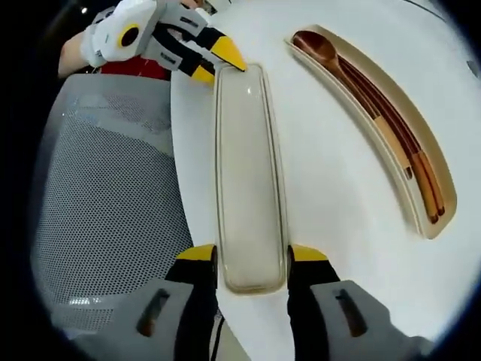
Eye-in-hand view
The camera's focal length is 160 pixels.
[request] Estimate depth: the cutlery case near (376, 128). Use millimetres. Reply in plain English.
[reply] The cutlery case near (376, 128) is at a depth of 86 millimetres.
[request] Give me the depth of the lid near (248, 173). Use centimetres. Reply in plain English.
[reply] From the lens, the lid near (248, 173) is about 13.1 centimetres away.
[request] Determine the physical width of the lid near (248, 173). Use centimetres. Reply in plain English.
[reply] From the image, the width of the lid near (248, 173) is estimated at 5.3 centimetres.
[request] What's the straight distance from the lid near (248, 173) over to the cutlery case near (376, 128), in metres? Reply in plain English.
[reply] Taking depth into account, the lid near (248, 173) and the cutlery case near (376, 128) are 0.110 metres apart.
